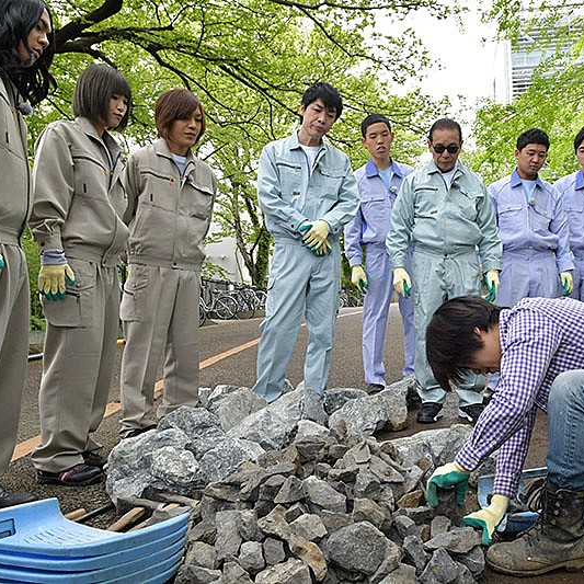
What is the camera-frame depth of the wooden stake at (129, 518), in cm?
255.3
